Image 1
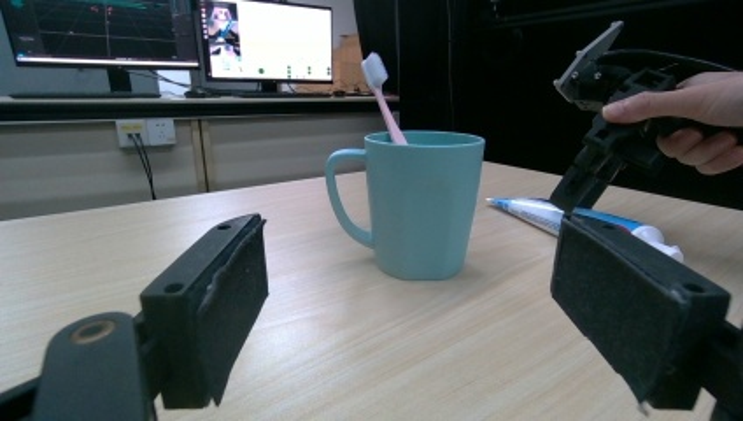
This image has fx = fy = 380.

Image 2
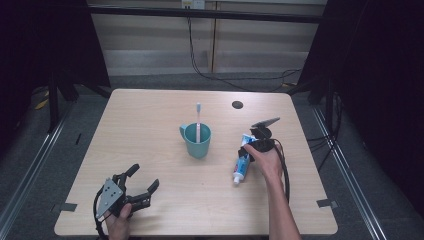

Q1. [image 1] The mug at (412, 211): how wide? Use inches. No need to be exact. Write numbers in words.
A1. four inches

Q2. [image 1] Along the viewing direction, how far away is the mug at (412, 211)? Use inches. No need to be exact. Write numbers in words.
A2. ten inches

